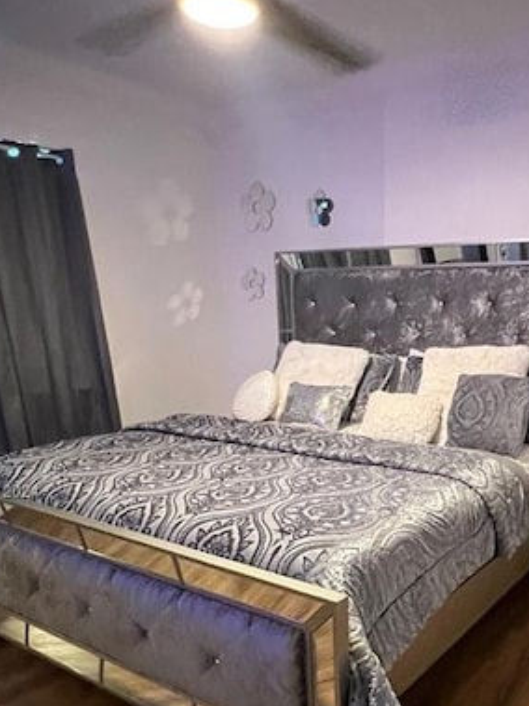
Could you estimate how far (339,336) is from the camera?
3664mm

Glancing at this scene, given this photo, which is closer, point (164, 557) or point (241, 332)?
point (164, 557)

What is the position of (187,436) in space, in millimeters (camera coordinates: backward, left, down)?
(-2869, 317, 402)

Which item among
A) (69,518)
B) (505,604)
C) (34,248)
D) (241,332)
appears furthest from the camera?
(241,332)

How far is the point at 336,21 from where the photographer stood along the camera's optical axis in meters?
2.93

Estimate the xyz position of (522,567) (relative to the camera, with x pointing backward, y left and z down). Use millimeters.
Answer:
(-2322, -1065, 884)

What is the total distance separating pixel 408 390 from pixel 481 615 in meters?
1.31

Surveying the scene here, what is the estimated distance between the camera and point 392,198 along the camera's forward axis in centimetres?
356

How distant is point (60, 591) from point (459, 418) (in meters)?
1.68

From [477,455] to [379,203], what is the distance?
1.78 m

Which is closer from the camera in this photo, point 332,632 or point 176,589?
point 332,632

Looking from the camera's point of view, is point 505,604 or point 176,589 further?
point 505,604

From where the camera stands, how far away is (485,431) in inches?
99.4

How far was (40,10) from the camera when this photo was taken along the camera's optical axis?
3147 mm

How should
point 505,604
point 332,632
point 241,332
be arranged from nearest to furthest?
point 332,632 < point 505,604 < point 241,332

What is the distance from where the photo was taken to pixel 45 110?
3.74 meters

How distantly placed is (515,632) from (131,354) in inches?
109

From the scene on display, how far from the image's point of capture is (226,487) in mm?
2023

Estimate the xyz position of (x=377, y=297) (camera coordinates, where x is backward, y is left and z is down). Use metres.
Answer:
(-3.51, -0.64, -0.27)

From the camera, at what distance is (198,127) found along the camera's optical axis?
4.38m

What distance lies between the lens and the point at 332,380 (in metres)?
3.26

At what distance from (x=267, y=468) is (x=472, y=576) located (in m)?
0.81

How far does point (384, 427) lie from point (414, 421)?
14 centimetres
